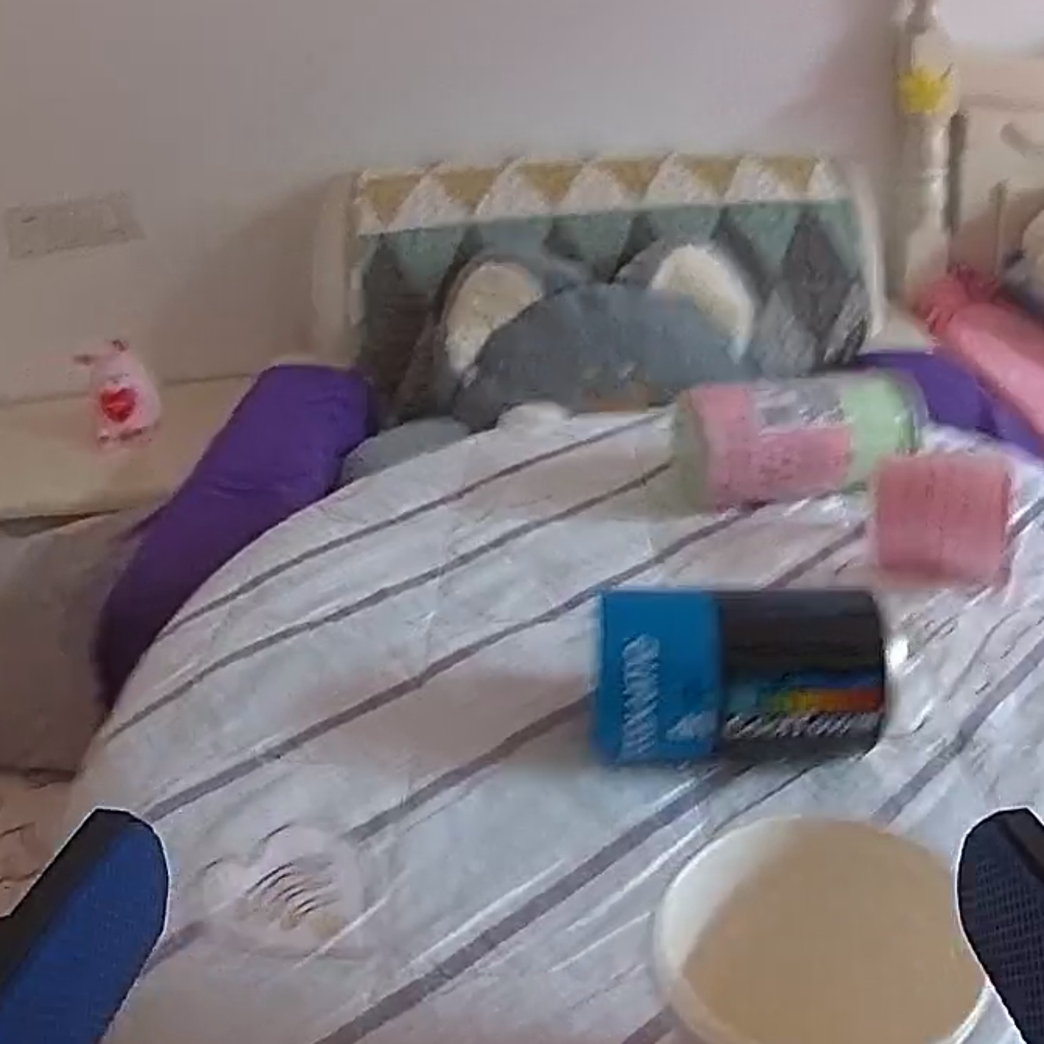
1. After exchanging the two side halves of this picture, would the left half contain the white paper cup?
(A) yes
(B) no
A
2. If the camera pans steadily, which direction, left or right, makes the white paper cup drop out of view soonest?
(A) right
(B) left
B
